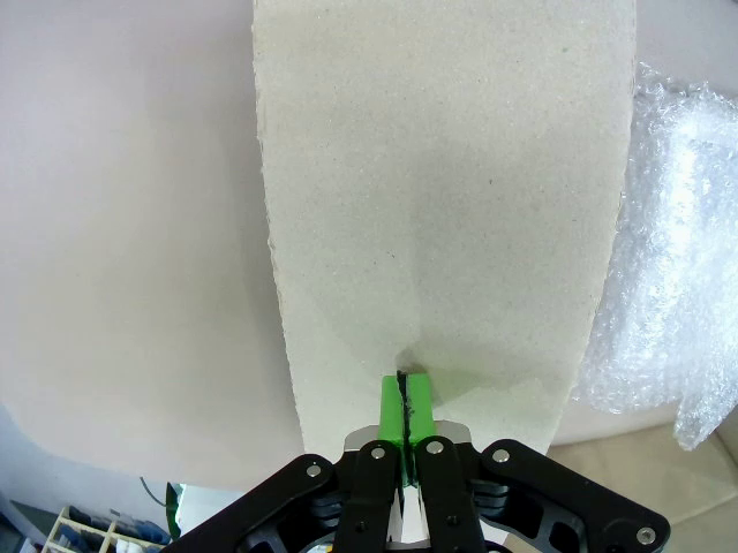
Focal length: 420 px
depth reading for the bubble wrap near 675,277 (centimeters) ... 21.4
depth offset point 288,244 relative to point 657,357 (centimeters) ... -12.6
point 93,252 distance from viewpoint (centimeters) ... 22.9
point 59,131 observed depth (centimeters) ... 19.2
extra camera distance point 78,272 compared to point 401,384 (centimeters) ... 9.7
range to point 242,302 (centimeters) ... 24.2
